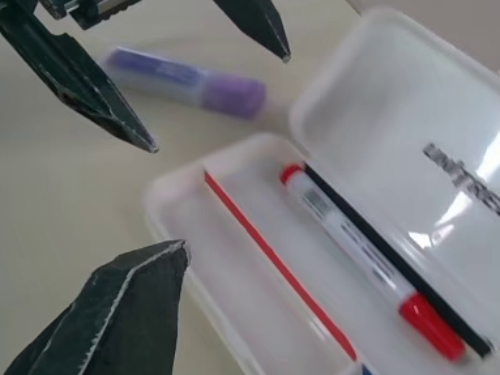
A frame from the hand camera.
Query: If the arm on the image's left takes whichever of the two is further left, which does it take, the red marker at 414,307 or the purple marker at 222,92?
Result: The purple marker.
Query: Consider two statements: the purple marker at 222,92 is to the right of the red marker at 414,307, and the purple marker at 222,92 is to the left of the red marker at 414,307. Which statement holds, the second claim or the first claim?
Result: The second claim.
